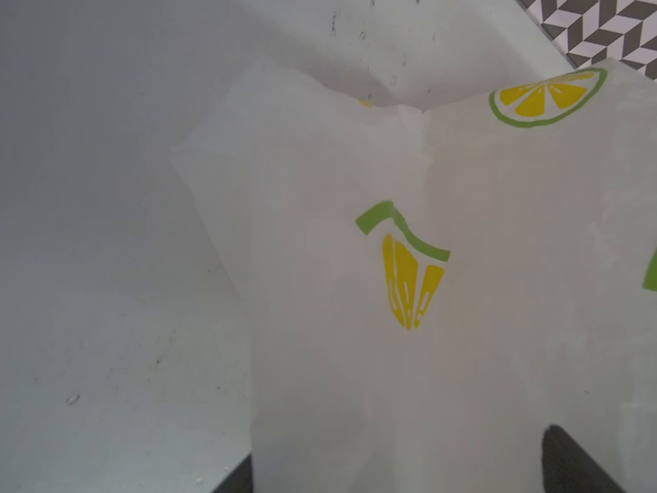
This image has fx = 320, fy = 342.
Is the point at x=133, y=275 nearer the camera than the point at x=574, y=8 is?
Yes.

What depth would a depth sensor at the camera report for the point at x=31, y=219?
Its depth is about 19.1 centimeters.

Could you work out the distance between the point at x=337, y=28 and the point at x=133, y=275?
21.1 centimeters

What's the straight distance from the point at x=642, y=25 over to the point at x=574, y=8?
About 7.6 centimeters apart.

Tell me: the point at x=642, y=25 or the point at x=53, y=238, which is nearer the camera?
It looks like the point at x=53, y=238 is nearer.

